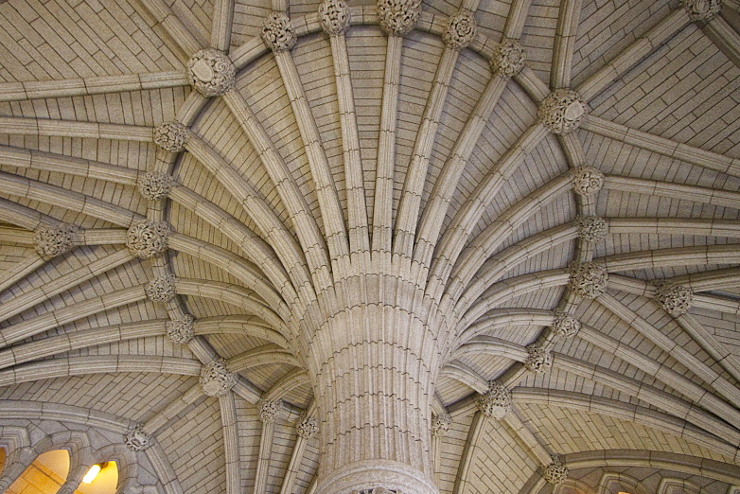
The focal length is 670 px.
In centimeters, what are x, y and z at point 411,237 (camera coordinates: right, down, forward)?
(62, -15, 1002)

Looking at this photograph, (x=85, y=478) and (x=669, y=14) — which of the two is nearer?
(x=669, y=14)

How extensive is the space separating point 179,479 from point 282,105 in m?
8.23

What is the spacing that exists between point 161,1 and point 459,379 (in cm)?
901

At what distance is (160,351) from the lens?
13421 millimetres

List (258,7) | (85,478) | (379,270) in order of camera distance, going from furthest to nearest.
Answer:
(85,478) → (258,7) → (379,270)

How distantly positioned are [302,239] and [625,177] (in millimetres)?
5947

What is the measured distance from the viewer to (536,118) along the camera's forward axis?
38.2ft

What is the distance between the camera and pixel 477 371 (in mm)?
14319

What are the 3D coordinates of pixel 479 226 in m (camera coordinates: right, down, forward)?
(1.90, -0.35, 11.58)

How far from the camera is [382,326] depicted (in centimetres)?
856

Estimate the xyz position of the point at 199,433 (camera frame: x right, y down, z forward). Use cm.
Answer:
(-364, 399, 1428)

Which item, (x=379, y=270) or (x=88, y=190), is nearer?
(x=379, y=270)

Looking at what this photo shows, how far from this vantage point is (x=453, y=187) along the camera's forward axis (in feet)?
35.5

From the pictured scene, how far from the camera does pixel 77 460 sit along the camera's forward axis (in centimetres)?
1314

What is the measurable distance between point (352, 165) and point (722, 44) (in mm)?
6419

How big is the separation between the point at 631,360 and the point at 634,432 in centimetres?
205

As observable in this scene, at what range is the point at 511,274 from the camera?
12624 mm

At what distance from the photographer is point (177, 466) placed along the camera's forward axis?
14193 millimetres

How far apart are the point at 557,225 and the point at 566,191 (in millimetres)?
721

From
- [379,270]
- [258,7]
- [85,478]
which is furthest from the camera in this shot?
[85,478]

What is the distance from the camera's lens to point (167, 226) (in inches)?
476
